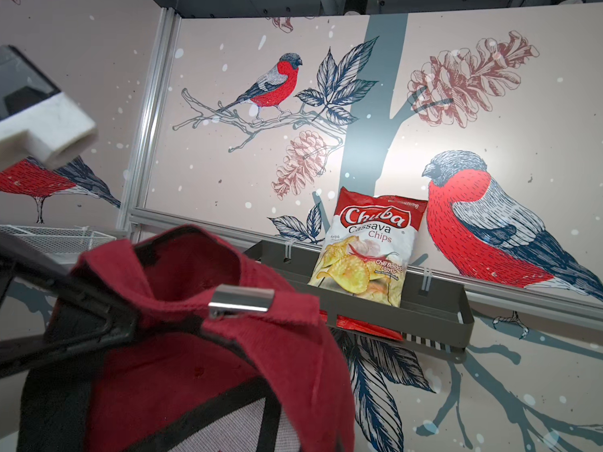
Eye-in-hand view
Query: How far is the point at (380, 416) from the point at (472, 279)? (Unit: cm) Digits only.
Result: 32.9
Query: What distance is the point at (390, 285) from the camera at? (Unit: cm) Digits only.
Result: 42.6
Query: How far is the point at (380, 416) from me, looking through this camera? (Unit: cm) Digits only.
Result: 55.8
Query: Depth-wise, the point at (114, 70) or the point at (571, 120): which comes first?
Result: point at (571, 120)
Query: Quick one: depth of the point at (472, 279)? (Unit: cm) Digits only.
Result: 46.6
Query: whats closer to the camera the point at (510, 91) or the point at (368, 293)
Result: point at (368, 293)
